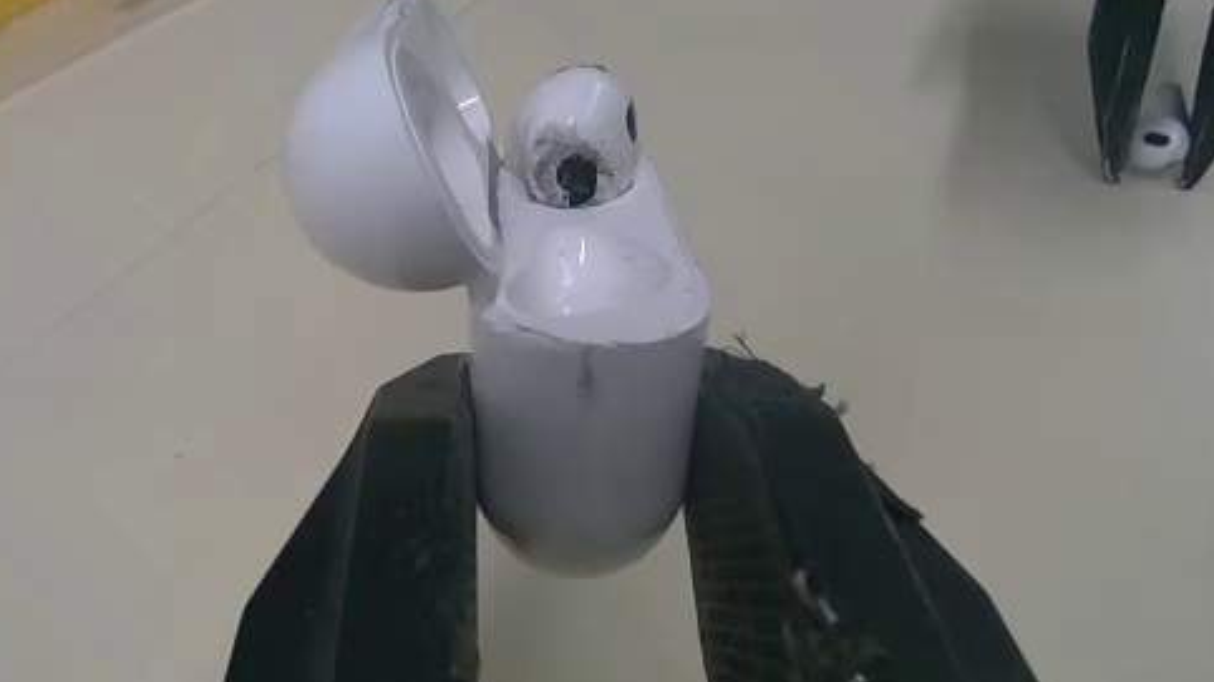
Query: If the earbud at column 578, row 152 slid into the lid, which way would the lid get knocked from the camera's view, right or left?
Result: left
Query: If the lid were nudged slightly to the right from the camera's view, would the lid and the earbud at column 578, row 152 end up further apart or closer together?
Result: closer together
